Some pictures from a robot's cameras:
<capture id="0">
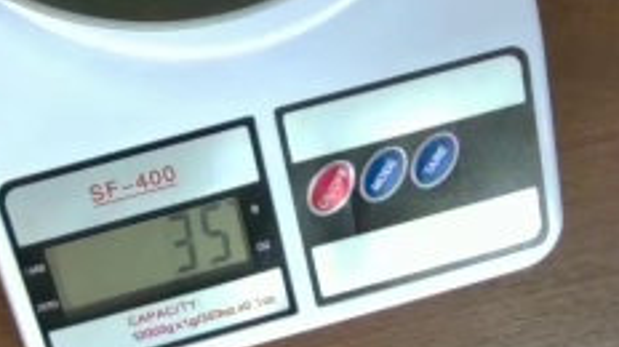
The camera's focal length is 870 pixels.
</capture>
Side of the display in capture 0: left.
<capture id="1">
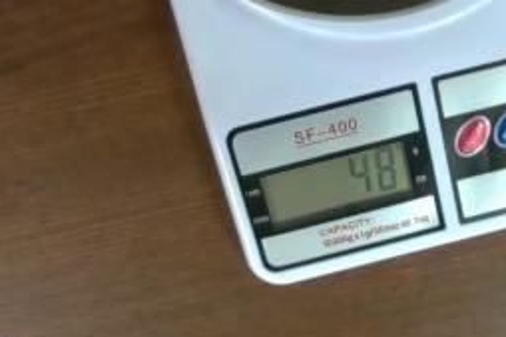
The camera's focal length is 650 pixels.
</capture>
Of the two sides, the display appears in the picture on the right.
